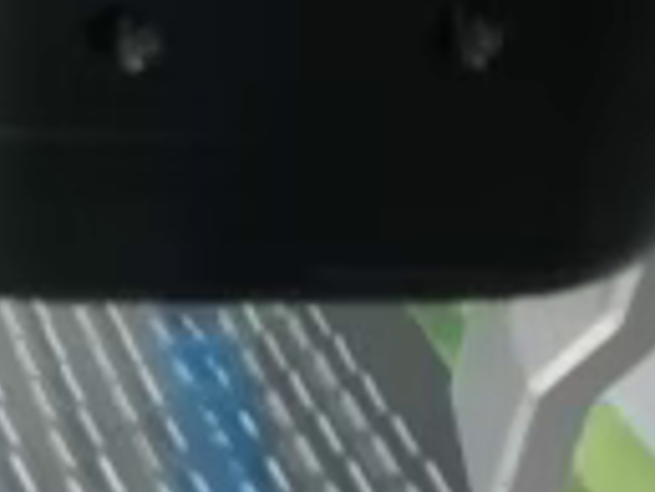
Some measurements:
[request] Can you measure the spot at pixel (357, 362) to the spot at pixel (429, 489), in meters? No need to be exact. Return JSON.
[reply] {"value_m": 0.06}
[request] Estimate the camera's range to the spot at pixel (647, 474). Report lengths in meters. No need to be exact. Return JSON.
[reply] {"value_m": 0.39}
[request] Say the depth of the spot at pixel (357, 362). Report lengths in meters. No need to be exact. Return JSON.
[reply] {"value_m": 0.41}
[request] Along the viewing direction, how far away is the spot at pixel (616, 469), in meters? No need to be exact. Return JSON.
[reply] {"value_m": 0.39}
